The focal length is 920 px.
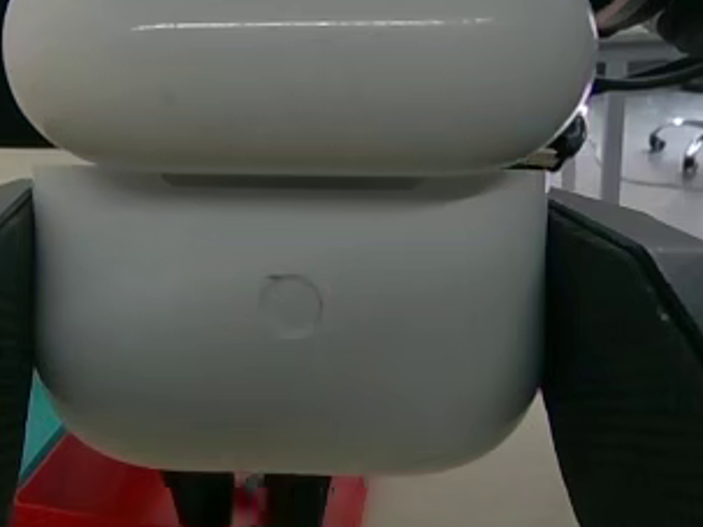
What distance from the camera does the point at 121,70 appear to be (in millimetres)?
78

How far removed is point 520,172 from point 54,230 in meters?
0.046

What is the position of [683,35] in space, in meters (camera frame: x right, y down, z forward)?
(0.124, -0.086, 0.356)

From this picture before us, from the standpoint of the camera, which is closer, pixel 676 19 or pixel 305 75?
pixel 305 75

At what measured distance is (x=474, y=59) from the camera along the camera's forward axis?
0.262ft

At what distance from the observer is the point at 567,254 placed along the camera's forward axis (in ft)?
0.301

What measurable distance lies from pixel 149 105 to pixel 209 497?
16.3 centimetres

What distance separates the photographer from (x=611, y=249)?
0.275 ft

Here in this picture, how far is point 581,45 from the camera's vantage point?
8.4 cm

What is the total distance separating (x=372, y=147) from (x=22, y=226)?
3.4cm

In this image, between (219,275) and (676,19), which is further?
(676,19)

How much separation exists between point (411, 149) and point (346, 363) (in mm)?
21

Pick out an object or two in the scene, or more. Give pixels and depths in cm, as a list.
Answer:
- case [295,316]: 8.7 cm

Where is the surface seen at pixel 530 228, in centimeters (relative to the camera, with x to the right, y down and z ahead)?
(1.7, -0.4, 9.1)

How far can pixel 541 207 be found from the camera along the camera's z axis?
9.4cm

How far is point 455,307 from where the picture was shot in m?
0.088

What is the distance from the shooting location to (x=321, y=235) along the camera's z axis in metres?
0.087
